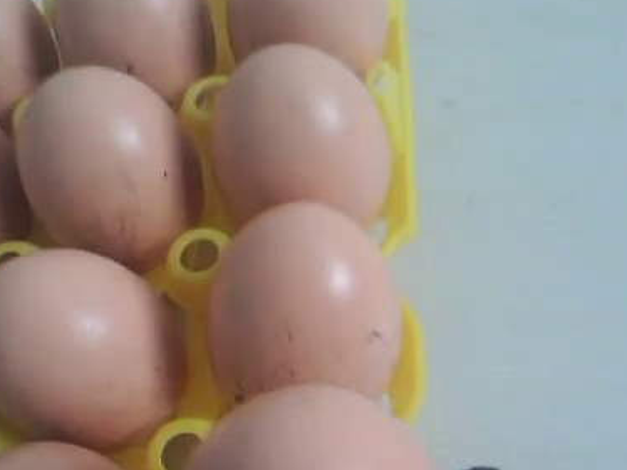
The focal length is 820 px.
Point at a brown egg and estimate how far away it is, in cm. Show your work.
Position in the image: (109, 168)
Edges: (17, 133), (201, 196)
Span in pixels = sqrt((201 - 17)^2 + (196 - 133)^2) = 194 px
True span ≈ 4.4 cm
Distance = focal length * true span / span in pixels = 820 * 4.4 / 194 = 18.6 cm
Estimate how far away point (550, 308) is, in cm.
22.3
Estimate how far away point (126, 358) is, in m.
0.169
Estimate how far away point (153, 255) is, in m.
0.196
